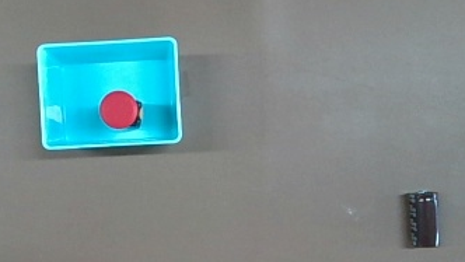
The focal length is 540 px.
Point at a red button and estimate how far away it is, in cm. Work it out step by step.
Location: (118, 109)
Edge pixels: (100, 109), (139, 109)
Size in pixels = 139 - 100 = 39 px
Physical size ≈ 3.9 cm
Distance from the camera = focal length * physical size / size in pixels = 540 * 3.9 / 39 = 54.0 cm
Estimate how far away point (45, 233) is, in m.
0.632
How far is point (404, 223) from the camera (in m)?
0.622
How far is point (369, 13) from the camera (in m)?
0.614
